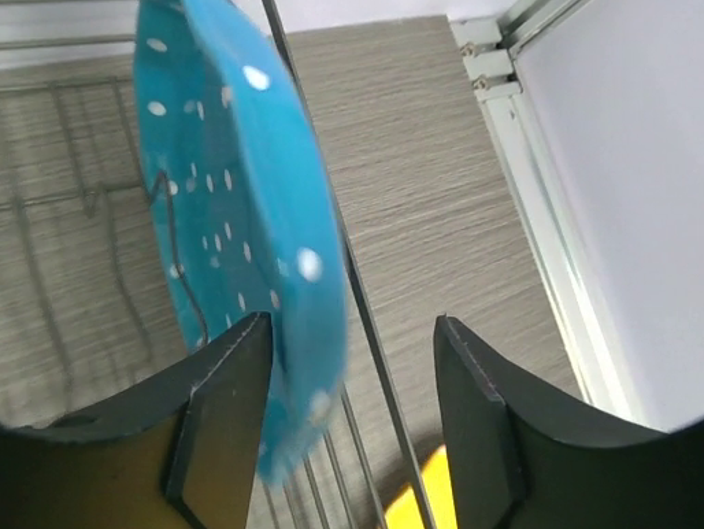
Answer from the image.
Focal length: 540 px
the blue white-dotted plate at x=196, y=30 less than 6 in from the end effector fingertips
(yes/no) Yes.
